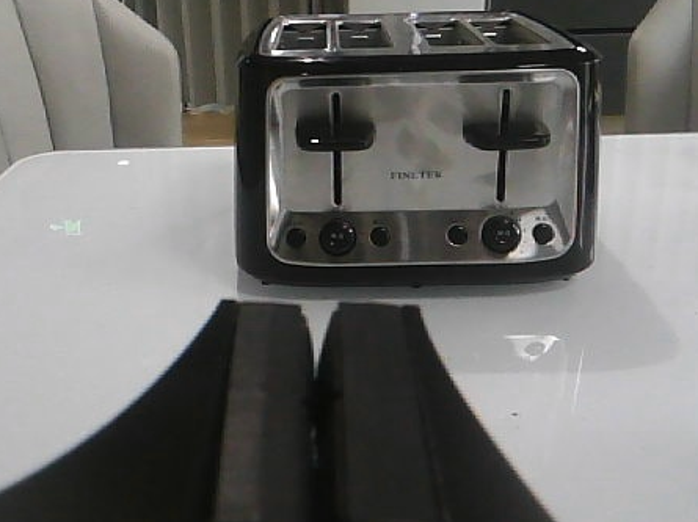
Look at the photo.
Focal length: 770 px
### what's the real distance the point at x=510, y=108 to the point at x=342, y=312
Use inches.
16.9 in

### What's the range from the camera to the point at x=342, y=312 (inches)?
4.6 in

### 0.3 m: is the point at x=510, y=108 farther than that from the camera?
Yes

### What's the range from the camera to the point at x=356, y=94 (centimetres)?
50.7 cm

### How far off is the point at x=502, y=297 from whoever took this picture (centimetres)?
56.6 cm

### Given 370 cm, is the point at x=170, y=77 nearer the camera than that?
Yes

